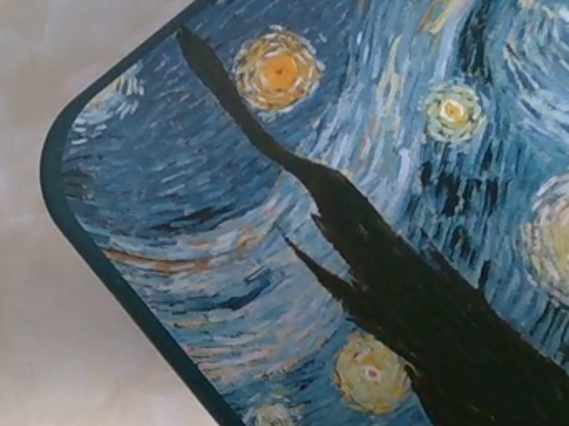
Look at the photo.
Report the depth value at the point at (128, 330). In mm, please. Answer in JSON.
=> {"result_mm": 165}
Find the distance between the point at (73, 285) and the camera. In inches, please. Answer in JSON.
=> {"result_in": 6.5}
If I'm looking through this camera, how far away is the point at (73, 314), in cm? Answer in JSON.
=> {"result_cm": 16.5}
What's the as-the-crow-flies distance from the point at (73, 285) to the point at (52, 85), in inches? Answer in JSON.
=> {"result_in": 2.2}
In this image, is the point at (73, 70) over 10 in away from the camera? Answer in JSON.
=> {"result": false}
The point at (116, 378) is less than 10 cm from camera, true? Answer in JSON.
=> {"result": false}
